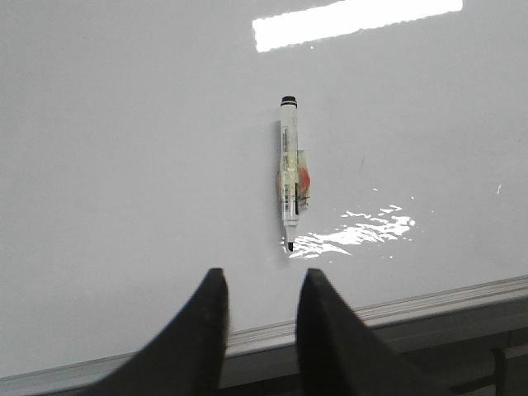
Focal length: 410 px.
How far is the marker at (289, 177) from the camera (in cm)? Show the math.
Physical size ≈ 13.8 cm
Edges: (289, 96), (289, 250)
Size in pixels = 250 − 96 = 154 px
Depth = focal length × physical size / size in pixels = 410 × 13.8 / 154 = 36.7 cm
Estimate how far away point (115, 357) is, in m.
0.344
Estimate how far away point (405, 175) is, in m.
0.381
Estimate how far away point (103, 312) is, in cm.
35.1
